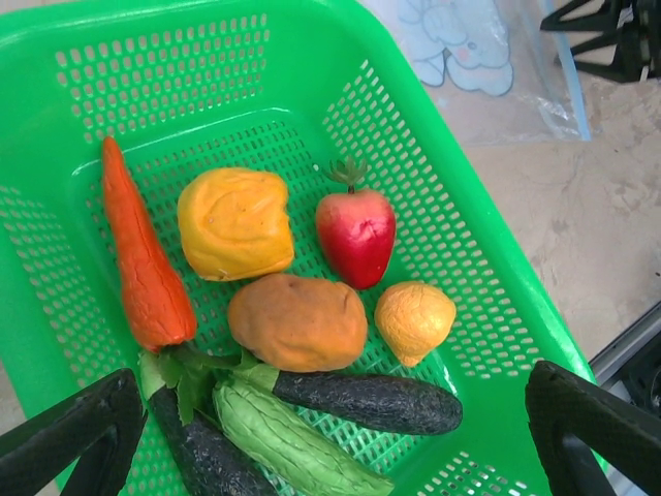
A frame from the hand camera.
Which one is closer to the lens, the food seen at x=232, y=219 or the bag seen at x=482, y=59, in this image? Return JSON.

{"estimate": "food"}

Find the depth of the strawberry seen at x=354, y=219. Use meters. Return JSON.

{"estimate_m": 0.279}

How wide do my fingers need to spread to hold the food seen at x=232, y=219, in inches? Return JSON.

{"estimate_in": 2.5}

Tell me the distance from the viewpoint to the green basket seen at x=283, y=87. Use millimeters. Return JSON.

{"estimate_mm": 321}

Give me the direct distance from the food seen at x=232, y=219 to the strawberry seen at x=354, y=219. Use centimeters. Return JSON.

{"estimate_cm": 8.8}

